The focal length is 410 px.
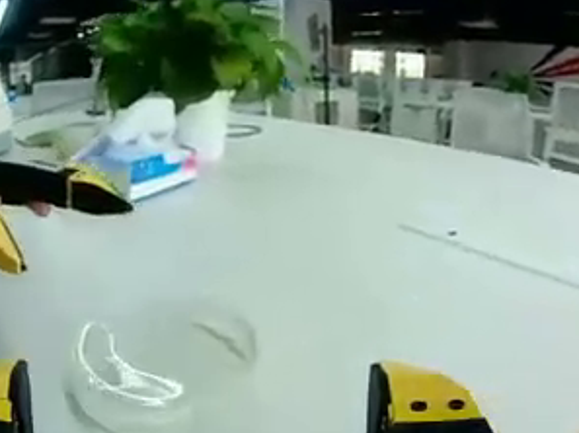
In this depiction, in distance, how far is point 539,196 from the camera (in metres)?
0.574

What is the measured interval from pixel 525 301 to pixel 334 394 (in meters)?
0.189

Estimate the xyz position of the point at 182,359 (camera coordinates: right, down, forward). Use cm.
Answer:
(-5.9, 8.5, 22.6)

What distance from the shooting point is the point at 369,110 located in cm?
481.8

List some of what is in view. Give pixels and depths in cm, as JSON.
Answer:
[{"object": "tissue box", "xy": [147, 166], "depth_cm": 49.0}, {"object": "potted plant", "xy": [186, 59], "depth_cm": 58.2}]

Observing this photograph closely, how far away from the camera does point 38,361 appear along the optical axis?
0.656 feet

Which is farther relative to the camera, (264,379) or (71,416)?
(264,379)

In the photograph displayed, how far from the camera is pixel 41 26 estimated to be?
464.1 centimetres

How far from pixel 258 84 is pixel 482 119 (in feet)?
7.210

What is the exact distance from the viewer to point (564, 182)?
657 mm

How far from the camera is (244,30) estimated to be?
596 mm

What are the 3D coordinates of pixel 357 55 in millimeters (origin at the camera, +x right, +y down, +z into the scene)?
(925, -1995, 4935)

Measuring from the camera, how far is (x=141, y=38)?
1.794ft

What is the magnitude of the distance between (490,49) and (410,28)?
40.61 inches

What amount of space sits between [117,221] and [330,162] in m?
0.432

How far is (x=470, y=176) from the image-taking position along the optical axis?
26.76 inches

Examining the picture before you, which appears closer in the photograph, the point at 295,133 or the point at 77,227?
the point at 77,227

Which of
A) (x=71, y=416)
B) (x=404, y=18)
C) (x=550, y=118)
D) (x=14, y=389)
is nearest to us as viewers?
(x=14, y=389)
